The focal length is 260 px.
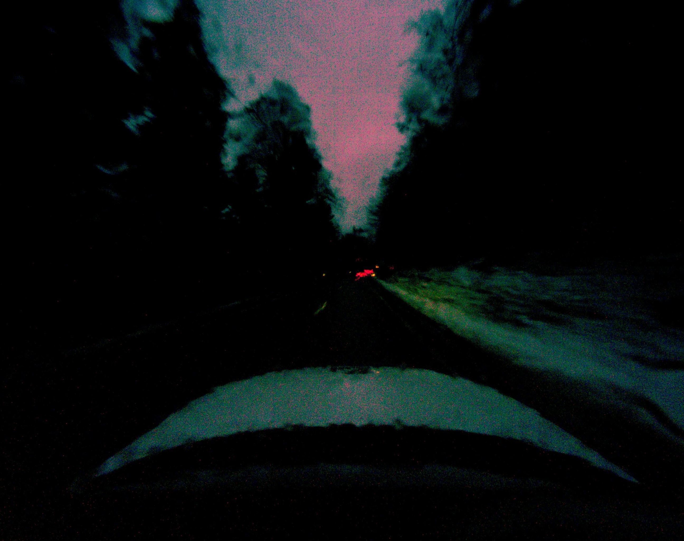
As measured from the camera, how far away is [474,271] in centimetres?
1062

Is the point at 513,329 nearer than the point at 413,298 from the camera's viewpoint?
Yes

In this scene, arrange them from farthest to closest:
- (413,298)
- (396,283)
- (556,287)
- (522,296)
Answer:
(396,283)
(413,298)
(522,296)
(556,287)

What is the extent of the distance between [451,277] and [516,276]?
3.92 metres

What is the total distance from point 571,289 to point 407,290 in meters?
10.9

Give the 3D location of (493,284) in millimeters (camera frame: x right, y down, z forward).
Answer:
(4771, 508, 8323)

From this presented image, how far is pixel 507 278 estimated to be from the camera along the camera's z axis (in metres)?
8.17

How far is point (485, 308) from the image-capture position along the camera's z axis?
7.69 m

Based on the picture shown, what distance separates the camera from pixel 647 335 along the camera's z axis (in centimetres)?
381

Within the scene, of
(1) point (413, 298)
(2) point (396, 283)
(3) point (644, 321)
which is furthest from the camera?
(2) point (396, 283)

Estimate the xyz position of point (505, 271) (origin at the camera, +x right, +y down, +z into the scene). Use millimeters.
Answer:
(5334, 74, 8601)

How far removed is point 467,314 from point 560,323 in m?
2.90

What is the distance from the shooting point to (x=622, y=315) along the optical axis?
173 inches

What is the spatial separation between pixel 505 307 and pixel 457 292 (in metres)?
3.16

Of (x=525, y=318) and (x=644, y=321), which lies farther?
(x=525, y=318)

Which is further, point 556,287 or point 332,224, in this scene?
point 332,224

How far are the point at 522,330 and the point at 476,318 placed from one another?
5.82 ft

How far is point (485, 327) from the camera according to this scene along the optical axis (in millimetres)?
6216

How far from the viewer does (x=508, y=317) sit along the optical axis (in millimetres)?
6494

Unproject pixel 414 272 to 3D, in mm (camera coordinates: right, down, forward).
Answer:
(4988, 243, 18871)

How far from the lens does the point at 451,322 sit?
681 cm

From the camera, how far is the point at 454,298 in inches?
388

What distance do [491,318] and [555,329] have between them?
1.94 m
